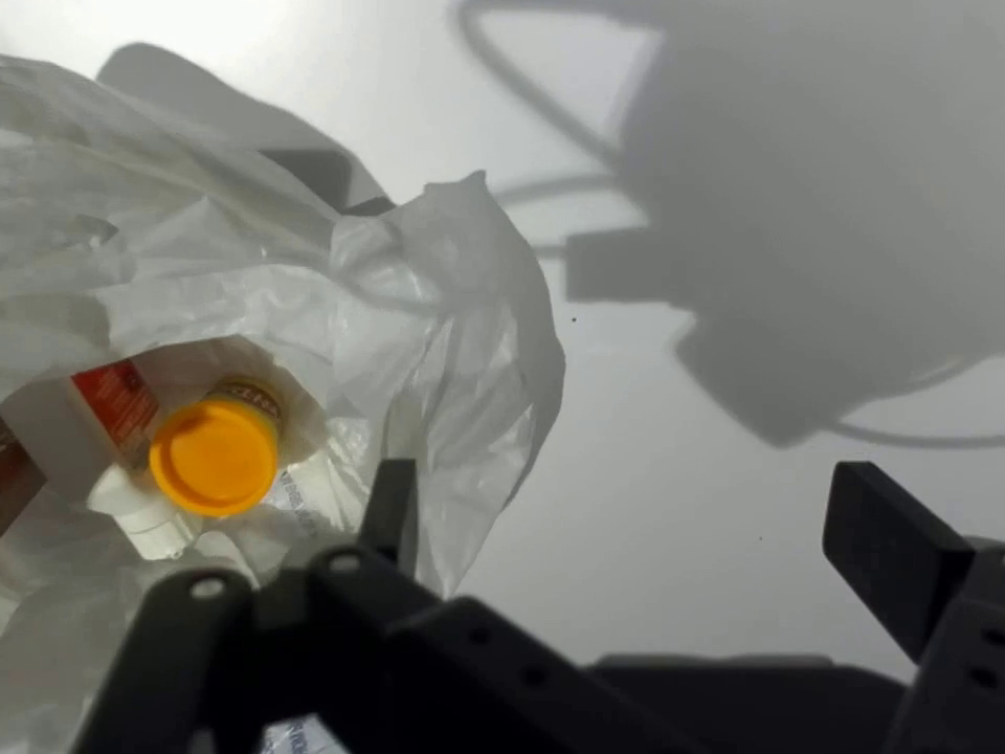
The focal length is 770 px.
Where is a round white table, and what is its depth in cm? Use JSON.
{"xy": [666, 503], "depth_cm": 42.0}
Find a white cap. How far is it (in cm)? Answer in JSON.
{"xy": [152, 518], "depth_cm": 33.6}
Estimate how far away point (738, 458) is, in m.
0.406
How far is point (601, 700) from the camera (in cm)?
7.9
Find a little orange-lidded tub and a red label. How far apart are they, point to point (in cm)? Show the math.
Little orange-lidded tub: at (216, 452), depth: about 31.7 cm
Red label: at (119, 401), depth: about 32.4 cm
Offset across the image: about 4.8 cm
Depth offset = 32.4 - 31.7 = 0.7 cm
Distance = sqrt(offset across the image^2 + depth offset^2) = sqrt(4.8^2 + 0.7^2) = 4.9 cm
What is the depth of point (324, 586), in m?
0.110
